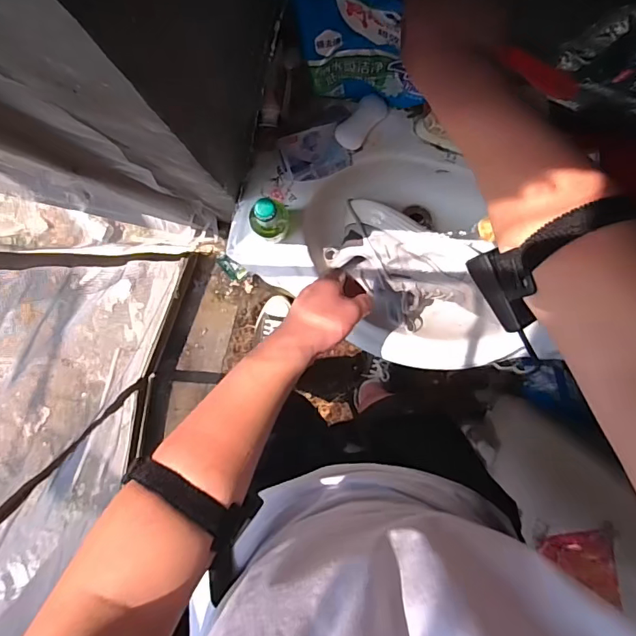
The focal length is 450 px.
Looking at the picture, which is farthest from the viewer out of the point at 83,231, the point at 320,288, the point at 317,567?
the point at 83,231

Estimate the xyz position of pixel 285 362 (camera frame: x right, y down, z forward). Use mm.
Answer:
(-31, 38, 429)

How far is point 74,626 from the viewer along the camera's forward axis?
30.4cm

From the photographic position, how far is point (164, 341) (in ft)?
4.307

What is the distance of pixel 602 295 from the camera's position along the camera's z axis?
286 millimetres

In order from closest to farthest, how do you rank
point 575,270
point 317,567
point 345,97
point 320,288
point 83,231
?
1. point 575,270
2. point 317,567
3. point 320,288
4. point 345,97
5. point 83,231

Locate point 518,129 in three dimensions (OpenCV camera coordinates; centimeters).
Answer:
(14.4, -13.6, 31.3)

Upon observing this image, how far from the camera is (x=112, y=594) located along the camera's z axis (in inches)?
12.49

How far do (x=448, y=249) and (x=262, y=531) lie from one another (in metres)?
0.426

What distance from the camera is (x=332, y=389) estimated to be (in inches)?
56.03

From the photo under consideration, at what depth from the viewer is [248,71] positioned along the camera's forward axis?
16.59 inches

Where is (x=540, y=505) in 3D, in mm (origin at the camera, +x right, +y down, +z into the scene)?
(495, 409, 1100)

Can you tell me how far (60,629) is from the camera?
0.306m

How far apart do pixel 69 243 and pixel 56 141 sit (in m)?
1.127

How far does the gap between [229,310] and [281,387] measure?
37.61 inches

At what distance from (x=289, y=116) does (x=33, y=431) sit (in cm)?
139.2

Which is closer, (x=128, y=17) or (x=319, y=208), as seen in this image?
(x=128, y=17)

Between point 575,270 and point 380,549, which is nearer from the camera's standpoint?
point 575,270

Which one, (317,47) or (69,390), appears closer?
(317,47)

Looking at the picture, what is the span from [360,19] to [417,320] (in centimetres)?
44.5

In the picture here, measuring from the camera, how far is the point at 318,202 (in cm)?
69.7

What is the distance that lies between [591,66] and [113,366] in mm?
1416

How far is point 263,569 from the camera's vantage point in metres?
0.359
